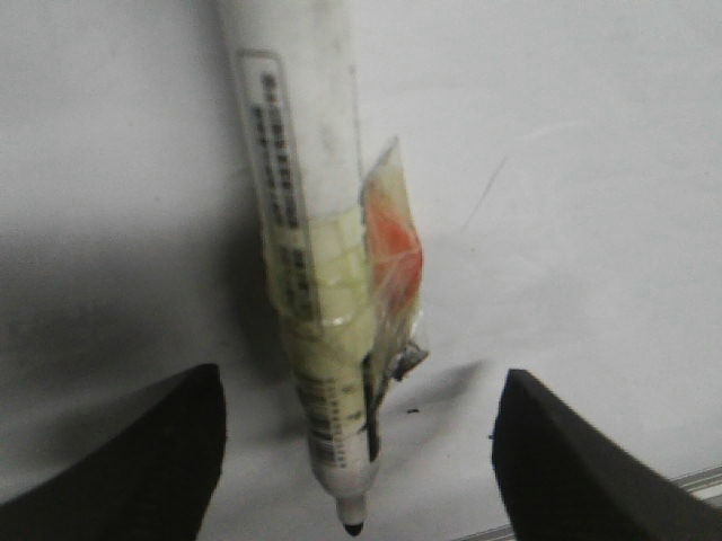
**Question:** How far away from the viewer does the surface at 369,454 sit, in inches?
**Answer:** 4.2 inches.

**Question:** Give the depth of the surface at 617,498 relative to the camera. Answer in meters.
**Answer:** 0.071 meters.

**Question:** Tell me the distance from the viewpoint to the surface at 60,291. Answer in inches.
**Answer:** 3.9 inches.

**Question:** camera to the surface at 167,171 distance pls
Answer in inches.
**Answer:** 3.6 inches.

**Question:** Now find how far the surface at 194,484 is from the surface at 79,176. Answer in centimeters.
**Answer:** 5.4 centimeters.

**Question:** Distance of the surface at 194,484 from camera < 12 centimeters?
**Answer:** Yes.

